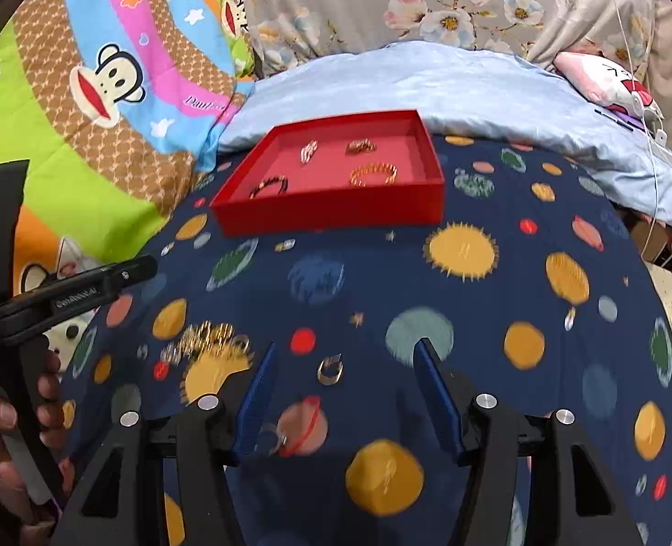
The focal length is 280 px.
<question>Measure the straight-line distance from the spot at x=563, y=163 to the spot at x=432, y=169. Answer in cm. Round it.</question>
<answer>around 27 centimetres</answer>
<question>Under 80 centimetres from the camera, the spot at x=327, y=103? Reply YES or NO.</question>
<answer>YES</answer>
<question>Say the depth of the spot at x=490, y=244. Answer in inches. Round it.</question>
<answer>around 9 inches</answer>
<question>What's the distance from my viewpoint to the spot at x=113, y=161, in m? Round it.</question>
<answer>around 0.35 metres</answer>
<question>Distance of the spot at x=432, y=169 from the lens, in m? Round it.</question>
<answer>around 0.28 metres</answer>
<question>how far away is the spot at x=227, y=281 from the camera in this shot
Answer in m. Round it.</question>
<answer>around 0.27 metres</answer>
